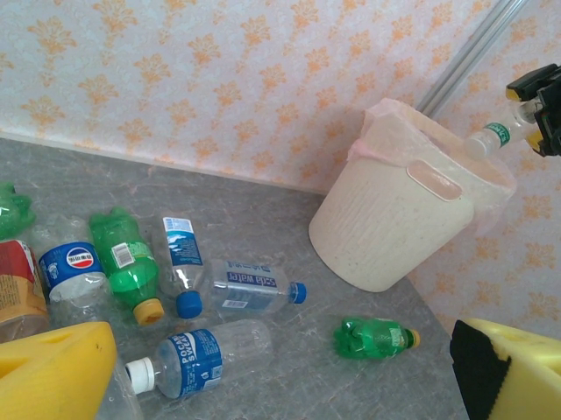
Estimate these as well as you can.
Q1. Annotating this image, I draw a line starting at the gripper and ending at the green bottle @ column 129, row 264. Does it head left or right?
A) left
B) right
A1. A

Q2. If this image were displayed normally, would the green bottle @ column 129, row 264 show up on the right or left half?
A) left
B) right
A2. A

